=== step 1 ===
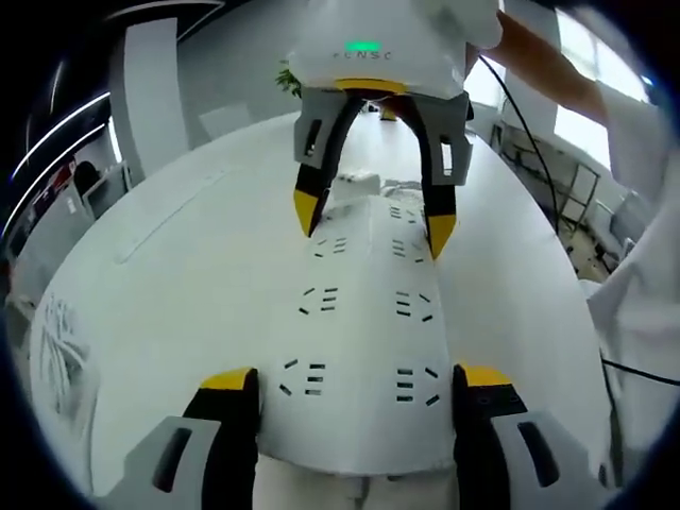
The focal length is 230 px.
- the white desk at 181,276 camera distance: 181 millimetres
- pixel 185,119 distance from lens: 1573 millimetres
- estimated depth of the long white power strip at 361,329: 104 millimetres
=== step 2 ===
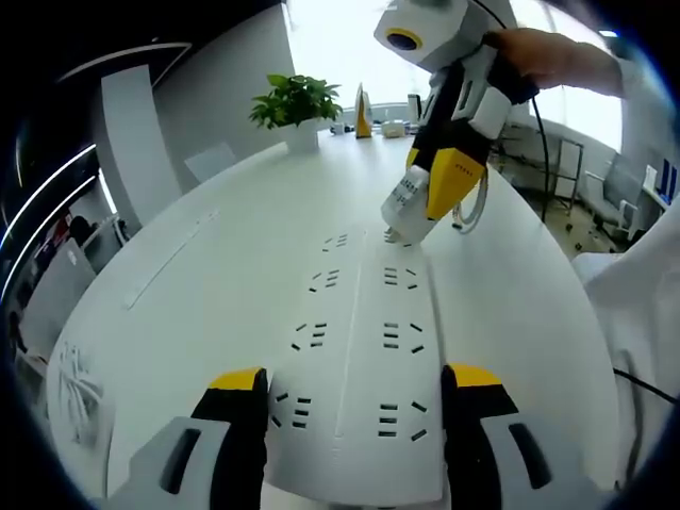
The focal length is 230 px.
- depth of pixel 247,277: 232 millimetres
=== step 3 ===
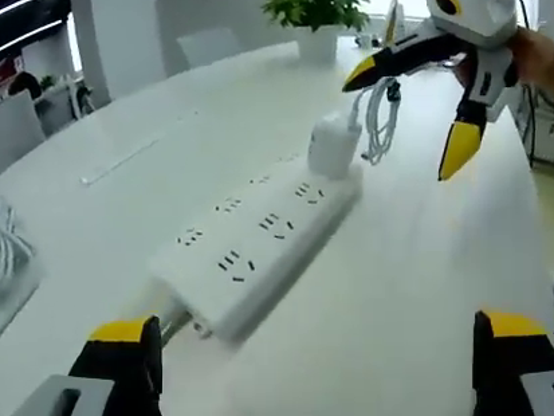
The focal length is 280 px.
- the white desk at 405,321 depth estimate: 163 millimetres
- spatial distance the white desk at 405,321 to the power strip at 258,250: 113 millimetres
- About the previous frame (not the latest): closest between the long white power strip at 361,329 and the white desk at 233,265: the long white power strip
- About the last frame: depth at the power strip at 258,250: 199 millimetres
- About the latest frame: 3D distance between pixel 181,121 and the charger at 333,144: 395 millimetres
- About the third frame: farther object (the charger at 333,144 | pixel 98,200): pixel 98,200
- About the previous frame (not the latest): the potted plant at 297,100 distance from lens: 686 millimetres
